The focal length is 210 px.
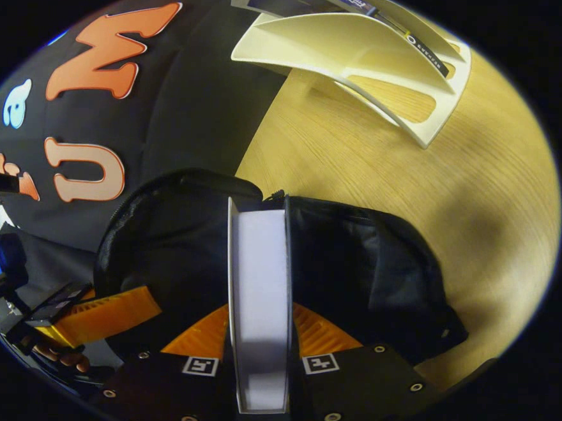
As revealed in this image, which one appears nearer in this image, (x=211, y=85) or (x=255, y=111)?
(x=211, y=85)

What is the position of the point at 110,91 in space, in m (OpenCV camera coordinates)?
(-0.391, -0.343, 0.275)

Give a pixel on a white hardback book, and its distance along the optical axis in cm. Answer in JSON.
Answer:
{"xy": [258, 291], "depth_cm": 10.5}

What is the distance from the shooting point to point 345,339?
0.09 metres

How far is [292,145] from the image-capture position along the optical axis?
0.42 m

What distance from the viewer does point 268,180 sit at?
1.597 ft

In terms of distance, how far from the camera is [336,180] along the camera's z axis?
0.31 m

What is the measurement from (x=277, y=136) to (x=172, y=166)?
0.33 meters

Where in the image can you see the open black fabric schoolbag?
(354,266)

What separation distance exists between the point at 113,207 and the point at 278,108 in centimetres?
65.6

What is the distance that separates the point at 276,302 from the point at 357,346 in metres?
0.05

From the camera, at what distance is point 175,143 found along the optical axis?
1.603 feet

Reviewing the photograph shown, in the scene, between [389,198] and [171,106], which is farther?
[171,106]

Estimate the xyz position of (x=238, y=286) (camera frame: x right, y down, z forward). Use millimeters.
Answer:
(-23, 48, 107)

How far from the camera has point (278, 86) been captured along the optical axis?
485 millimetres

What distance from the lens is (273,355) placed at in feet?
0.29

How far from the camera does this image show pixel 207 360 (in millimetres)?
61

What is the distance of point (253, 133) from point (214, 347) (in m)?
0.61

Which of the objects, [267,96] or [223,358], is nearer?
[223,358]
